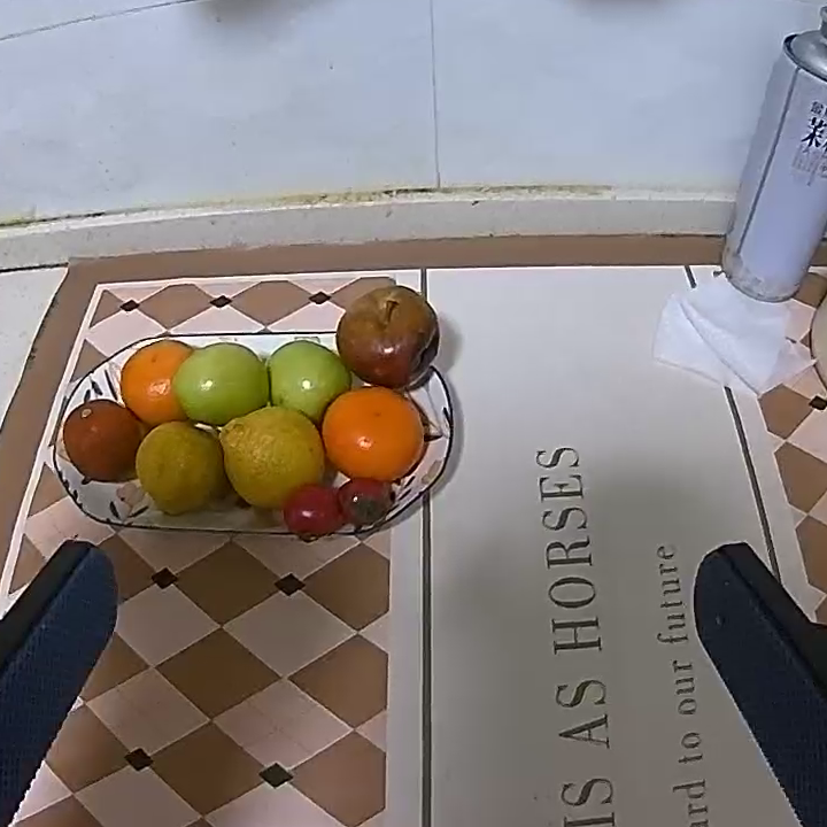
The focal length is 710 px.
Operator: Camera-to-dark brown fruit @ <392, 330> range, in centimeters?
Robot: ~42.7 cm
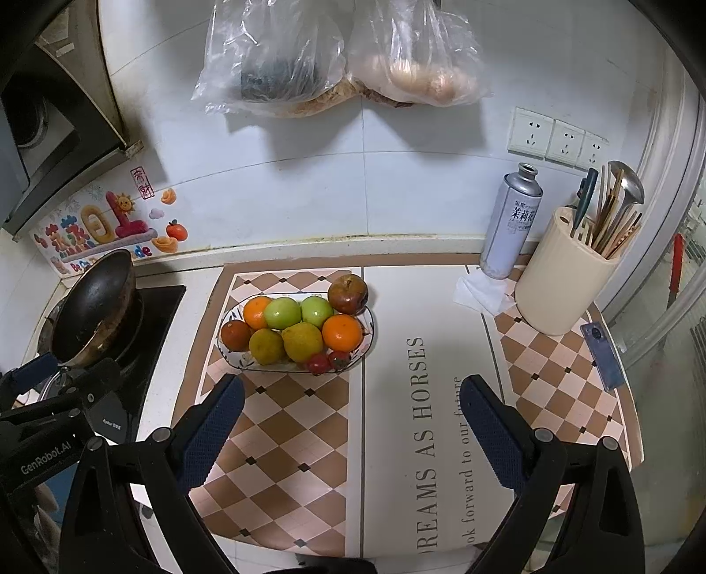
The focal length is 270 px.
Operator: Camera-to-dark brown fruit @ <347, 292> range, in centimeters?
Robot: ~41.5 cm
